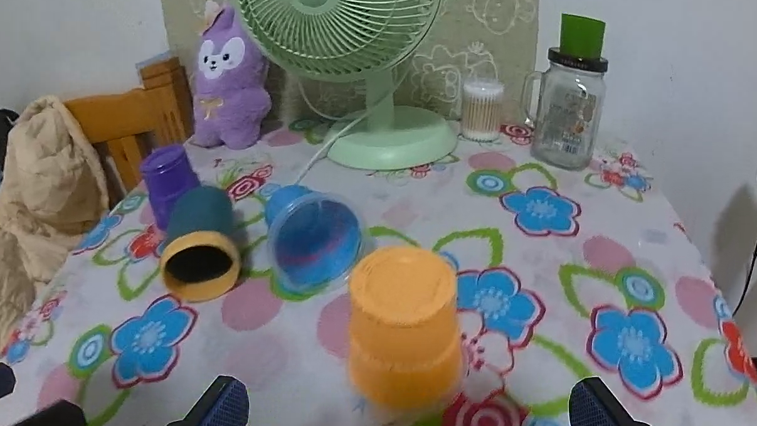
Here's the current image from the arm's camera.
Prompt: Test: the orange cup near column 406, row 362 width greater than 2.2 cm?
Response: yes

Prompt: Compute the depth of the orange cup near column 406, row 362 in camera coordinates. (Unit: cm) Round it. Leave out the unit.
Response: 19

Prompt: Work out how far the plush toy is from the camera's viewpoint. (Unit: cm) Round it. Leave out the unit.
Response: 46

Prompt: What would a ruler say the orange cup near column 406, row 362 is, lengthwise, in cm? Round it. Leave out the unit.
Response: 9

